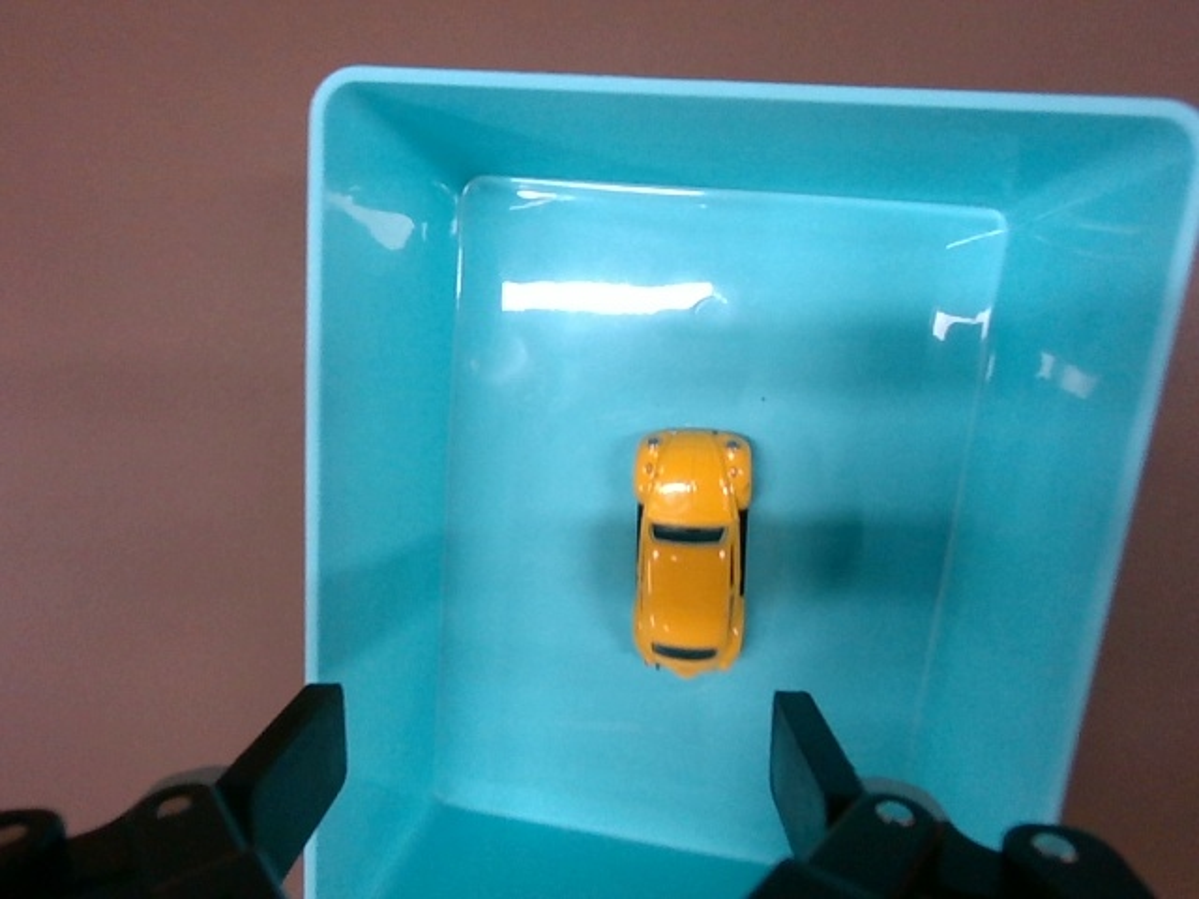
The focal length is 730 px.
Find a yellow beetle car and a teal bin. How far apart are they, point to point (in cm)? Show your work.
Yellow beetle car: pixel (694, 476), depth ~ 28.7 cm
Teal bin: pixel (913, 289), depth ~ 28.6 cm
Offset in the image plane ~ 11.4 cm
Depth offset = 28.7 - 28.6 = 0.1 cm
Total distance = sqrt(offset in the image plane**2 + depth offset**2) = sqrt(11.4**2 + 0.1**2) = 11.4 cm
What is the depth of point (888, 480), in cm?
30.1
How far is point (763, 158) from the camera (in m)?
0.246
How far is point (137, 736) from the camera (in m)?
0.385
